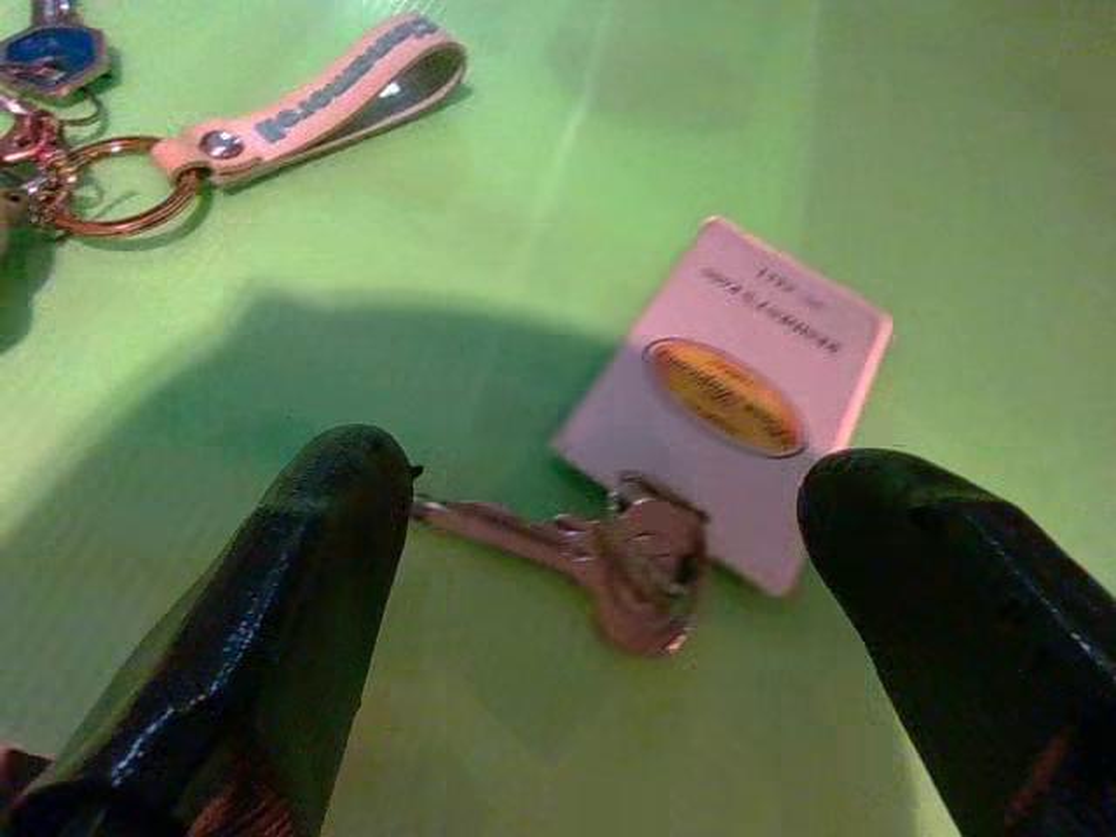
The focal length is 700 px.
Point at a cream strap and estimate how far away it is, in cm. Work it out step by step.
Pixel: (405, 65)
Edges: (207, 172), (453, 40)
Span in pixels = sqrt((453 - 207)^2 + (172 - 40)^2) = 279 px
Actual span ≈ 6.3 cm
Depth = focal length * actual span / span in pixels = 700 * 6.3 / 279 = 15.8 cm
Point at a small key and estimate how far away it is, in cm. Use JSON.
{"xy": [640, 562], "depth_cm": 11.7}
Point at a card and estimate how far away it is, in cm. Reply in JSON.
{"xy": [741, 375], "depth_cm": 14.9}
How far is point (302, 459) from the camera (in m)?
0.084
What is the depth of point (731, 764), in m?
0.110
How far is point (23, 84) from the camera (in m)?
0.144
